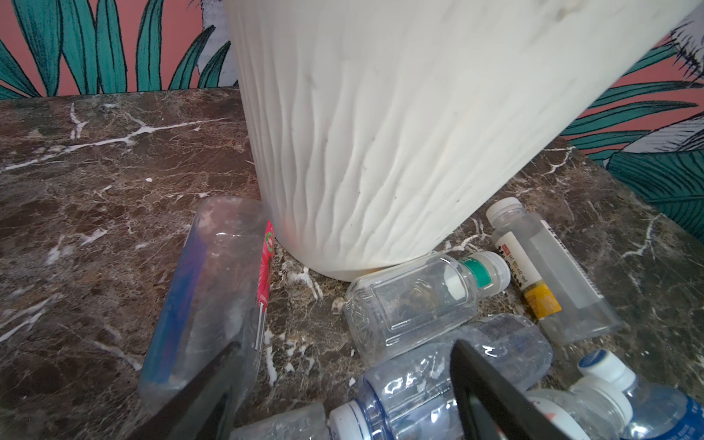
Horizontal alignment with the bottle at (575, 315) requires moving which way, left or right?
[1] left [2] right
[2]
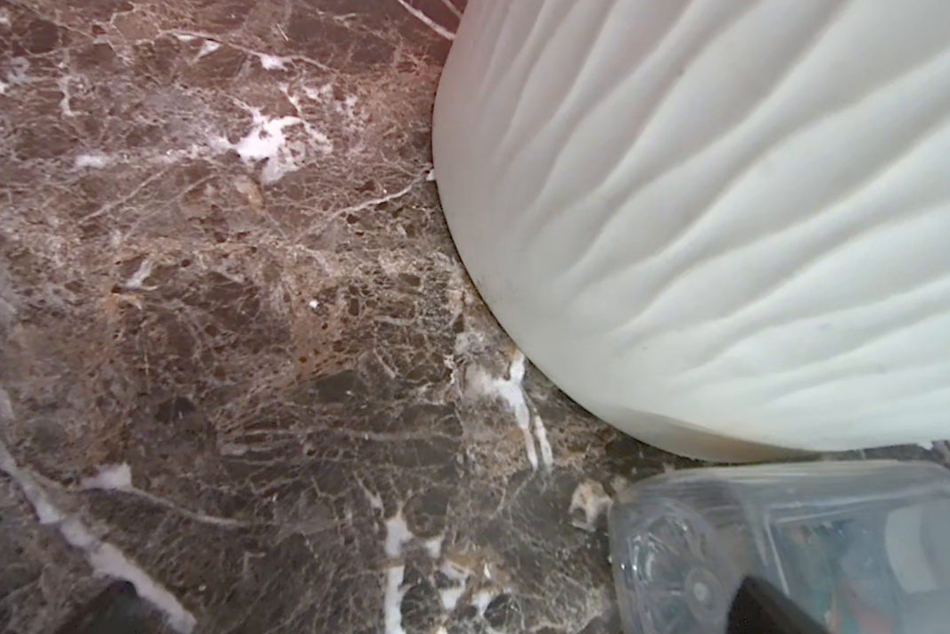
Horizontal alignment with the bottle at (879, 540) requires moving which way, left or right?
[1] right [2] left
[1]
